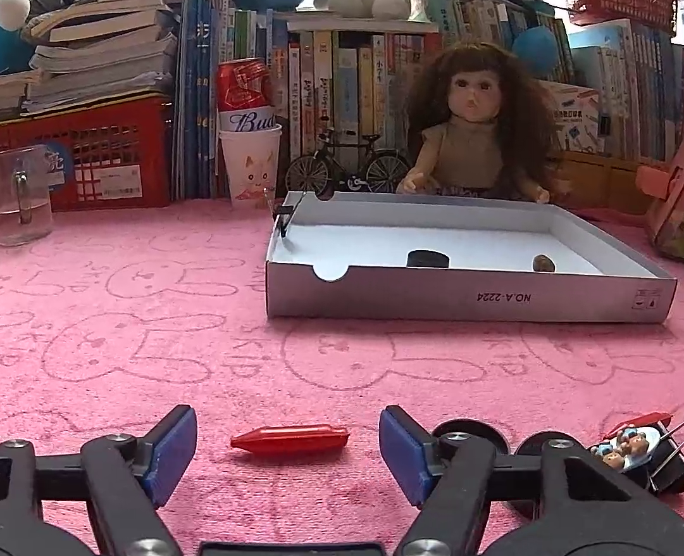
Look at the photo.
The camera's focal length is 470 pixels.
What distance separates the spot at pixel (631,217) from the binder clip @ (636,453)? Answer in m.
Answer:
Roughly 0.567 metres.
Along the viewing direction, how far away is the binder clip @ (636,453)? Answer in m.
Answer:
Roughly 0.156 metres.
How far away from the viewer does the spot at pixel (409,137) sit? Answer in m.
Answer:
Roughly 0.584 metres.
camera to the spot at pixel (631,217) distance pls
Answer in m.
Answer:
Roughly 0.602 metres.
